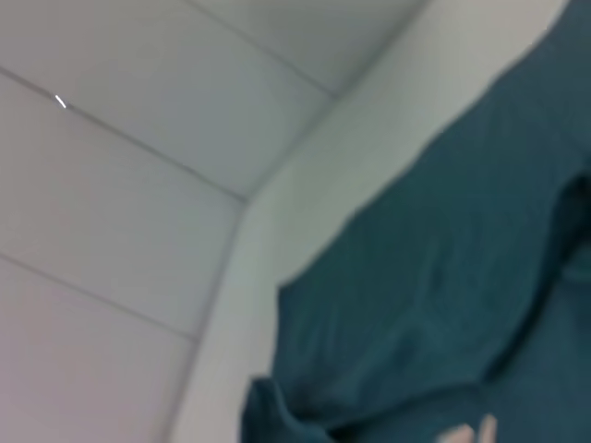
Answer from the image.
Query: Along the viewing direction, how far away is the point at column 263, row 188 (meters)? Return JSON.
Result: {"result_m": 1.292}
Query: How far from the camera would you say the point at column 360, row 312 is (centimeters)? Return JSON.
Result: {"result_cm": 59.4}
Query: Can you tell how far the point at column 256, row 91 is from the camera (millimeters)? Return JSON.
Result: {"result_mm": 1105}
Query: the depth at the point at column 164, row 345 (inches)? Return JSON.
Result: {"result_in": 42.5}
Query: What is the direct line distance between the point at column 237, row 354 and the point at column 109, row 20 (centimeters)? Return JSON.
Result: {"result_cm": 65.0}
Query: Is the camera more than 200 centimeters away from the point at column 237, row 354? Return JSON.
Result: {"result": false}
